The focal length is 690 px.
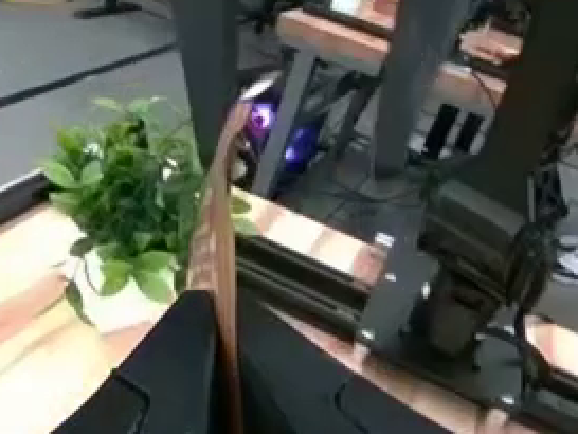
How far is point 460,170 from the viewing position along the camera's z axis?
0.51m

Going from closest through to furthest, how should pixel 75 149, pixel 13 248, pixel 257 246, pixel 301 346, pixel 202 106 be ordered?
pixel 301 346 < pixel 202 106 < pixel 75 149 < pixel 13 248 < pixel 257 246

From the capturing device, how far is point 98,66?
133.48 inches

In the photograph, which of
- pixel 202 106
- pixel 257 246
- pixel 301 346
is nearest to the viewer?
pixel 301 346

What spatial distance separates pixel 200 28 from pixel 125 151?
346 millimetres

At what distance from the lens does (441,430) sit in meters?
0.07

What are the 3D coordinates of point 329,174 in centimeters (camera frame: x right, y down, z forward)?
(14.0, -16.3, 269.2)

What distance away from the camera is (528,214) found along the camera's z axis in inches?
19.17

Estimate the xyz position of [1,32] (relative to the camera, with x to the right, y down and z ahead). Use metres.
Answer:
(-1.509, -0.976, 3.392)

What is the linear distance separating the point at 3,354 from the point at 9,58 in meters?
3.04

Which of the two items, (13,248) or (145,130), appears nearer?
(145,130)

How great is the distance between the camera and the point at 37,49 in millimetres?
3335

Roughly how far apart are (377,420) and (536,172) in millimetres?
437

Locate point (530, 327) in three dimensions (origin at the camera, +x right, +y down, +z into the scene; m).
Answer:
(0.211, 0.098, 0.670)

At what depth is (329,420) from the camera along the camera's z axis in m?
0.07

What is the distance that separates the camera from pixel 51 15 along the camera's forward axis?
3.90m

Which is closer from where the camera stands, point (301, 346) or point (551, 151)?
point (301, 346)

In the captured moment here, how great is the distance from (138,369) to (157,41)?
4.26 meters

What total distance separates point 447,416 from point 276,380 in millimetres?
489

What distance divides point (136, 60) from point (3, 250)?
11.127 ft

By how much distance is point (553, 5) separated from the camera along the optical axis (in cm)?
43.4

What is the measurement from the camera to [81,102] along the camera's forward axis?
9.549 ft

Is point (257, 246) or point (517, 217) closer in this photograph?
point (517, 217)
